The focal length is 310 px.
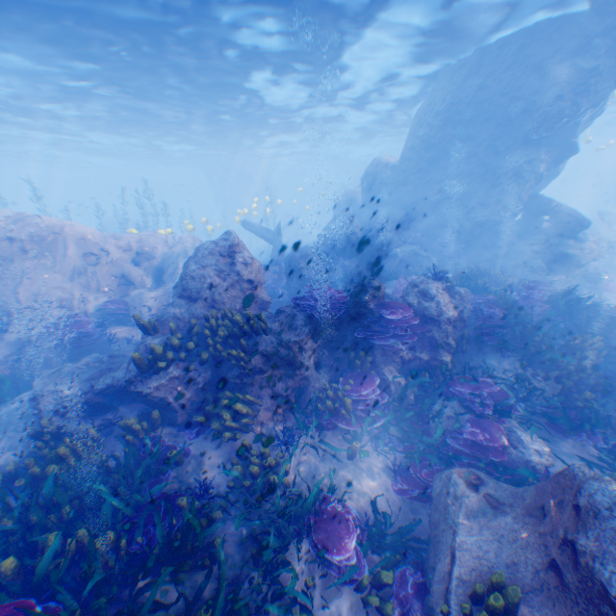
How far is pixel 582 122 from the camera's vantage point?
1650 centimetres

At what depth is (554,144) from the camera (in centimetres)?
1622

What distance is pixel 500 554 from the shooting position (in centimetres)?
424

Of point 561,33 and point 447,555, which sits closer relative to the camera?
point 447,555

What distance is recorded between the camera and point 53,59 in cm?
1529

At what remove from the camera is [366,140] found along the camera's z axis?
127 feet

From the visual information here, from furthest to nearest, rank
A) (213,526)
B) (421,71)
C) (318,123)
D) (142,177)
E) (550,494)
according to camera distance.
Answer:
(142,177) → (318,123) → (421,71) → (213,526) → (550,494)

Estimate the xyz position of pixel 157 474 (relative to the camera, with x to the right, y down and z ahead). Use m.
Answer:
(-2.92, 3.23, 5.96)

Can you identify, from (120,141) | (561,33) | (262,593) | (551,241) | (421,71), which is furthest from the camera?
(120,141)

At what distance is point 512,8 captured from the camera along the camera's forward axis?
41.5 ft

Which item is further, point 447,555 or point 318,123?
point 318,123

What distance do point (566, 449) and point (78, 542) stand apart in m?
9.40

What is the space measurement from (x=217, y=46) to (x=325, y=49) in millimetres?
5309

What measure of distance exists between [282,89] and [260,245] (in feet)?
81.3

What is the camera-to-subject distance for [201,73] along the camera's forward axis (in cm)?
1762

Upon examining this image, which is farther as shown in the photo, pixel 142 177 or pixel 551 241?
pixel 142 177

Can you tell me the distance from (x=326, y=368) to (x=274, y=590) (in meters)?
4.40

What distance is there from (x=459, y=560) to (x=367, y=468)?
2378mm

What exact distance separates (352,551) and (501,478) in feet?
11.2

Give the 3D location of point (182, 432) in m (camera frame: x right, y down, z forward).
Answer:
(-2.81, 2.79, 6.89)

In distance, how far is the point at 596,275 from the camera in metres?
18.2

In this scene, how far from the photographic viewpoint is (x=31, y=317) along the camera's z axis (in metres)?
11.3

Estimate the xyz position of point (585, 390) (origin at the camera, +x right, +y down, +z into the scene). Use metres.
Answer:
(6.94, 2.06, 7.70)
